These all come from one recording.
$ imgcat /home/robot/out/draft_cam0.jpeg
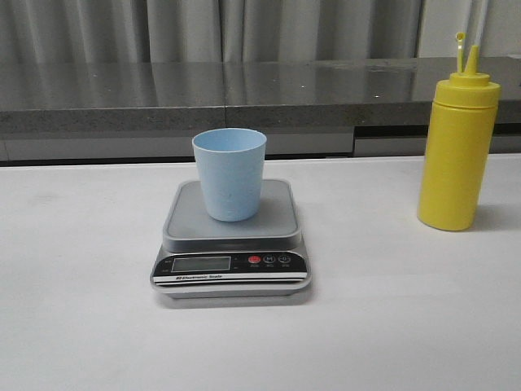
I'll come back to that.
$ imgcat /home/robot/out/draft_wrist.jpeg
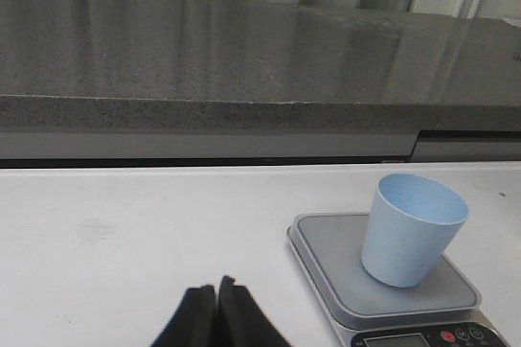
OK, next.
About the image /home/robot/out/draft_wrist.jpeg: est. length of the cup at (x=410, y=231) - 10.4 centimetres
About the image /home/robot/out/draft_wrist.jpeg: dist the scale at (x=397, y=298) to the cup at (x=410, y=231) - 6.9 centimetres
